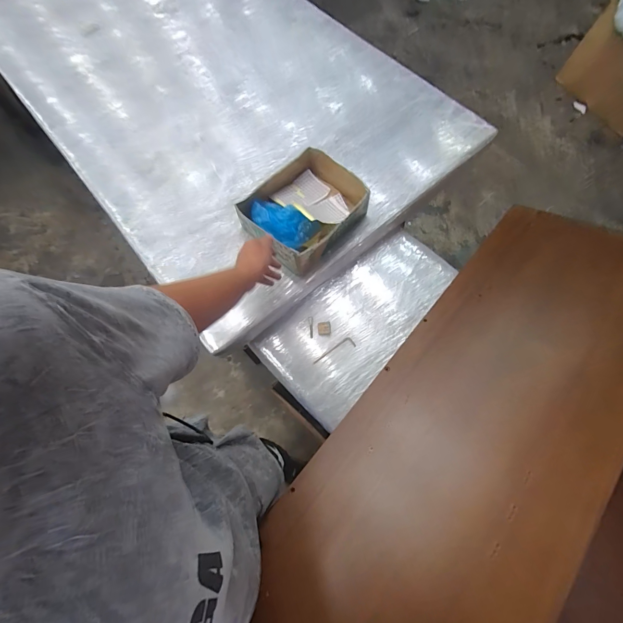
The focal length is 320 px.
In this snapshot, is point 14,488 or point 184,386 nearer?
point 14,488

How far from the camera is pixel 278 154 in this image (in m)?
0.960

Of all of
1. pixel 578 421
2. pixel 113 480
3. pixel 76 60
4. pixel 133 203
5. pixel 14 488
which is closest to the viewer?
pixel 14 488

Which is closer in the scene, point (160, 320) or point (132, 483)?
point (132, 483)

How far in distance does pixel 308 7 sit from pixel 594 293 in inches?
53.79

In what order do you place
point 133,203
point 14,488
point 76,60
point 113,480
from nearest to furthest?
1. point 14,488
2. point 113,480
3. point 133,203
4. point 76,60

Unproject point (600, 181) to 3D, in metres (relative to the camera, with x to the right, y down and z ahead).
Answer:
(1.776, -0.796, 1.992)

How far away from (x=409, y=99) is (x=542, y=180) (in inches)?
64.29

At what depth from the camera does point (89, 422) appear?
0.180m

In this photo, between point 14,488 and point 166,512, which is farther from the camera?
point 166,512

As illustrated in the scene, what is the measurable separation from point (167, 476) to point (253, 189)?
29.74 inches

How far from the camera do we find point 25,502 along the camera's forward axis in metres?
0.140

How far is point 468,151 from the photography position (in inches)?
37.30

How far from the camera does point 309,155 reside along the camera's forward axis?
0.847m

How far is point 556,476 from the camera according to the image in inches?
23.35

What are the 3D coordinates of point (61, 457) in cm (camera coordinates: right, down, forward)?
(-12.1, 7.1, 15.7)

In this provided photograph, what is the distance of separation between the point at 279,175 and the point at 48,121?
861mm

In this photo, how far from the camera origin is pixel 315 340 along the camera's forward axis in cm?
82.7

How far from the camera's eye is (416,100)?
101.5 centimetres

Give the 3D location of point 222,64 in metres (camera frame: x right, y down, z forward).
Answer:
(-0.298, -0.826, 1.084)

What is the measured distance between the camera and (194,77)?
3.501 ft

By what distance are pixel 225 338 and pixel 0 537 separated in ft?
2.134

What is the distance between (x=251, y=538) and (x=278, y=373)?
0.430 metres
